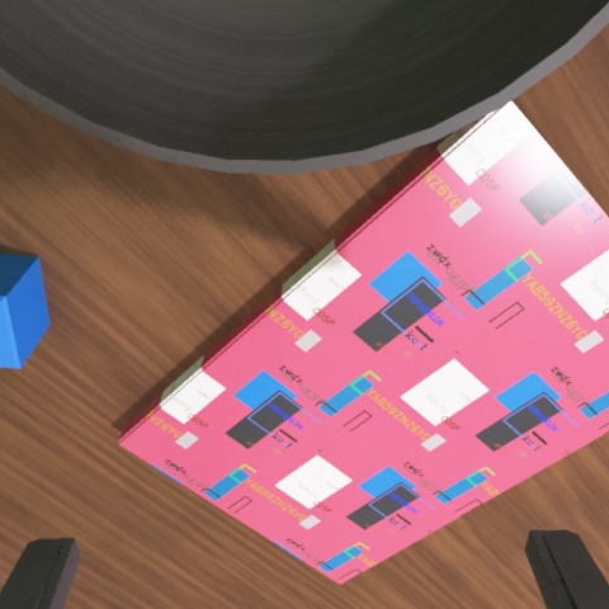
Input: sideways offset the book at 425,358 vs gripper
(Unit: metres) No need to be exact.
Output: 0.04 m right, roughly.
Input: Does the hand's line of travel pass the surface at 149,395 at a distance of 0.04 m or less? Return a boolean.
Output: False
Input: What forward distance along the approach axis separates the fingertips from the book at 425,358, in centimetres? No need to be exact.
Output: Approx. 9 cm.
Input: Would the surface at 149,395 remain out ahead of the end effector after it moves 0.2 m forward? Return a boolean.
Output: False
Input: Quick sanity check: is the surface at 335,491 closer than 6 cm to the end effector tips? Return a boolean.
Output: False
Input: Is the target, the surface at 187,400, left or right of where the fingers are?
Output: Should be left.
